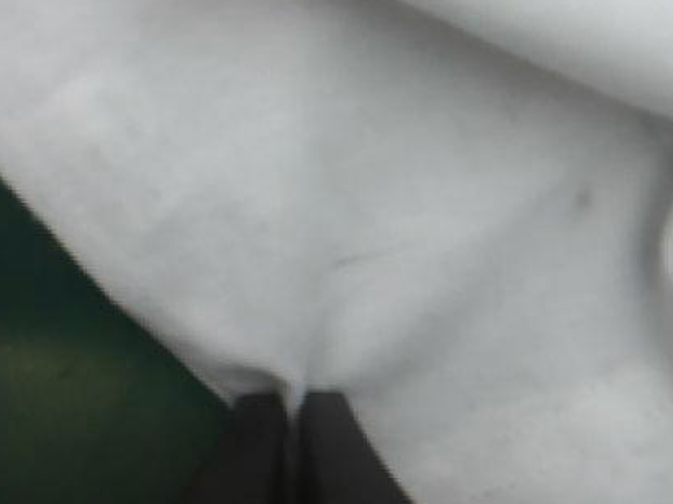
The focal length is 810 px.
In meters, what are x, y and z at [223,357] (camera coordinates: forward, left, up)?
(0.110, 0.015, -0.014)

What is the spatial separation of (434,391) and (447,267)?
0.061 feet

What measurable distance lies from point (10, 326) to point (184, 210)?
28mm

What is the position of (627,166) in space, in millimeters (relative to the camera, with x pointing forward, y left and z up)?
(111, -39, 12)

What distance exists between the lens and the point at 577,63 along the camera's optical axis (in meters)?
0.095

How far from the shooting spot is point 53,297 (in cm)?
10.6

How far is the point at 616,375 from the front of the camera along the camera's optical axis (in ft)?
0.385

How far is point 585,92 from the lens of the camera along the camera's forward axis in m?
0.109

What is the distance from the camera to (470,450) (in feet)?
0.386

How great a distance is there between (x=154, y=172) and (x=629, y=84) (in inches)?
2.31

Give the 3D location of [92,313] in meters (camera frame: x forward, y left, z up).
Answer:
(0.108, 0.033, -0.008)

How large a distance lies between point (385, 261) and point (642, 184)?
0.036 metres

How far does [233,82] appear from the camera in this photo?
105mm

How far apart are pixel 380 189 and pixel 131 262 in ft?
0.113

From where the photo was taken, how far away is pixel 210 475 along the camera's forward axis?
91mm

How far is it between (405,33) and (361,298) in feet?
0.117

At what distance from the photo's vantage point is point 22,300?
4.16 inches

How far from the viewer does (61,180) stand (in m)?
0.103
